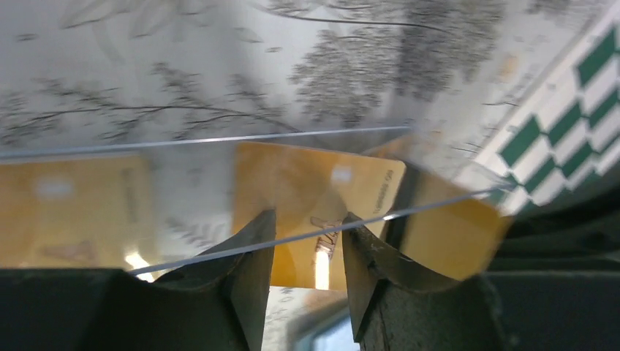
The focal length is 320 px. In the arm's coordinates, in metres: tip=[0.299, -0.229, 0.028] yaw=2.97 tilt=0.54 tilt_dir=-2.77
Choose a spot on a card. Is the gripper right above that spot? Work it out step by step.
Card: pixel (313, 183)
Going straight down, the gripper lands at: (304, 215)
Gap right in the image ≈ 0.007 m
Gap up in the image ≈ 0.014 m
Image right, in the arm's axes = (cos(yaw), sin(yaw)) = (cos(2.97), sin(2.97)) = (-0.985, 0.171)
Image up, in the arm's axes = (-sin(yaw), cos(yaw)) = (-0.171, -0.985)
Move = gap right * image right + gap up * image up = 0.007 * (-0.985, 0.171) + 0.014 * (-0.171, -0.985) = (-0.009, -0.013) m
New position = tip + move = (0.299, -0.229) + (-0.009, -0.013) = (0.290, -0.242) m
Length of the move = sqrt((-0.009)^2 + (-0.013)^2) = 0.016 m
Lined up (within 0.02 m)? 0.016 < 0.02, so yes
